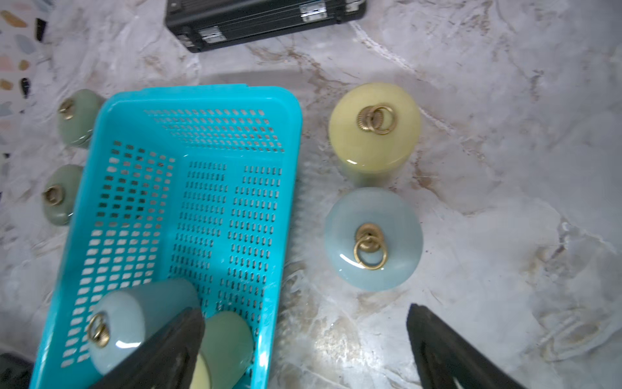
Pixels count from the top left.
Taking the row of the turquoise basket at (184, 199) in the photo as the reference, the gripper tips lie below it.
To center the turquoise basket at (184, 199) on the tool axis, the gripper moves 19 centimeters left and 7 centimeters down.
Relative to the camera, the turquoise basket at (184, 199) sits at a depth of 34 centimeters.
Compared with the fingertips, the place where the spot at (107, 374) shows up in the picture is lower.
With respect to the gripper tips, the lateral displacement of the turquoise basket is 19 centimeters left.
